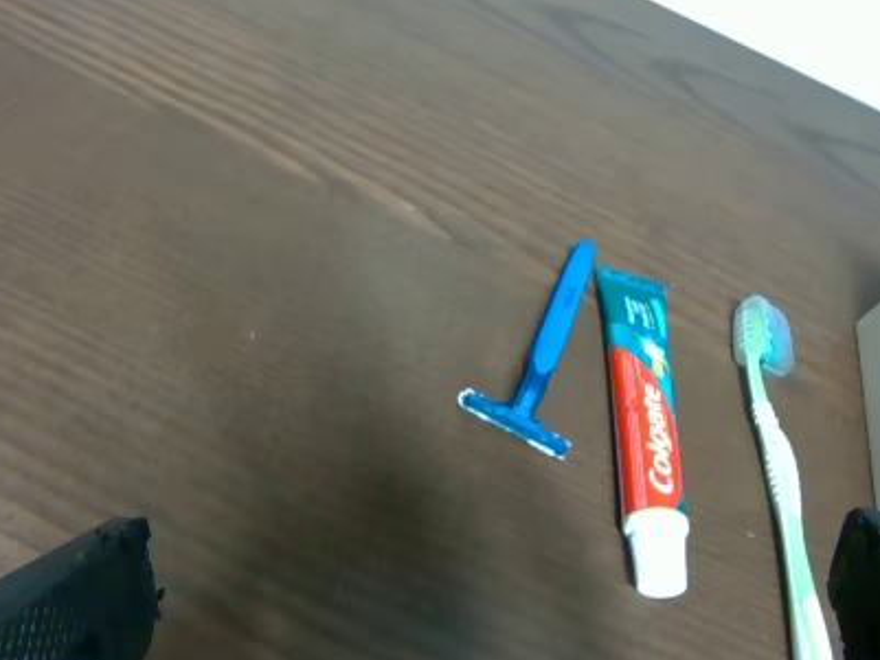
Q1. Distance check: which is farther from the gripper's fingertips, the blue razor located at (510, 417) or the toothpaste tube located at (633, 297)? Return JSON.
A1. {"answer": "toothpaste tube"}

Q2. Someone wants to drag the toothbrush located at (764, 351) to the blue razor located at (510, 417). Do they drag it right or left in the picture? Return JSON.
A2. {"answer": "left"}

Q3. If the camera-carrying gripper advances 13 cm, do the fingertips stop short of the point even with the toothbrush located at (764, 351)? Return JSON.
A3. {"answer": true}

